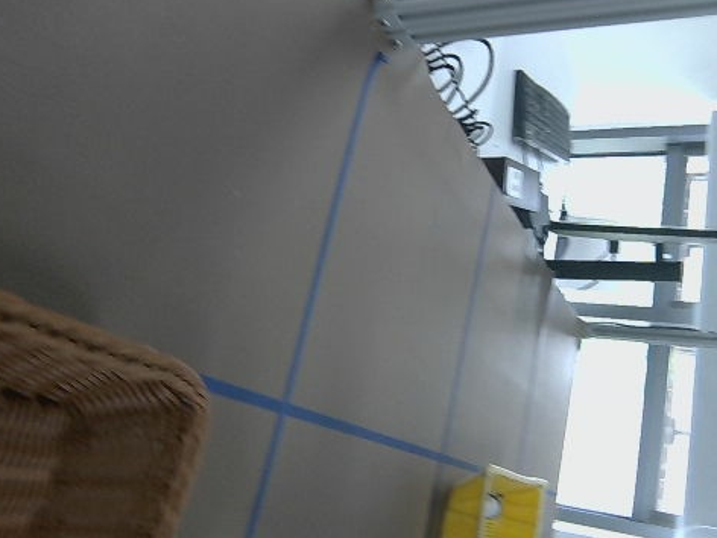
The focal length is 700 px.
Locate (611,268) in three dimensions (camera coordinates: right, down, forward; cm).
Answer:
(50.9, -0.1, 139.7)

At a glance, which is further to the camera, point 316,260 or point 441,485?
point 441,485

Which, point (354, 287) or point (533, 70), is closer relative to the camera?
point (354, 287)

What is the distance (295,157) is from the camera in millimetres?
571

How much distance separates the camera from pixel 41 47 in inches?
14.42

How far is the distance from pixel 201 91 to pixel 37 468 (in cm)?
24.9

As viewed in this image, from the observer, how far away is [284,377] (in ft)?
1.901

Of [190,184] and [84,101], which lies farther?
[190,184]

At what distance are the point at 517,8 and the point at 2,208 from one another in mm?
457

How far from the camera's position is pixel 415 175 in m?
0.776

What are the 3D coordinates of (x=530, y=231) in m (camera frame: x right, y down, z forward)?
(0.344, -0.074, 1.390)

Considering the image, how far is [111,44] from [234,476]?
31.2cm

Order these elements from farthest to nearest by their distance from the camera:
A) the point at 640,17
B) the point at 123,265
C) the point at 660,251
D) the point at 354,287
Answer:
1. the point at 660,251
2. the point at 354,287
3. the point at 640,17
4. the point at 123,265

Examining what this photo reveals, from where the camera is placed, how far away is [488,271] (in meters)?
1.020

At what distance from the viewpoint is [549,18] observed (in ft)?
1.999

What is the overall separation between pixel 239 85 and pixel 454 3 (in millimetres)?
241

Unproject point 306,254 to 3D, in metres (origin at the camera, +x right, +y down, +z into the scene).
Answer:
(-0.044, -0.012, 0.594)

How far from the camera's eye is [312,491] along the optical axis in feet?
2.066

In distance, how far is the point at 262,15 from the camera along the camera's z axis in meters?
0.521

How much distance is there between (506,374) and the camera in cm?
113.1

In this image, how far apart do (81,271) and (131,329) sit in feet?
0.171

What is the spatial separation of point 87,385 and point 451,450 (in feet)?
2.155

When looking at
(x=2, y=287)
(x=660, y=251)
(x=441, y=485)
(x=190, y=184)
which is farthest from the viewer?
(x=660, y=251)
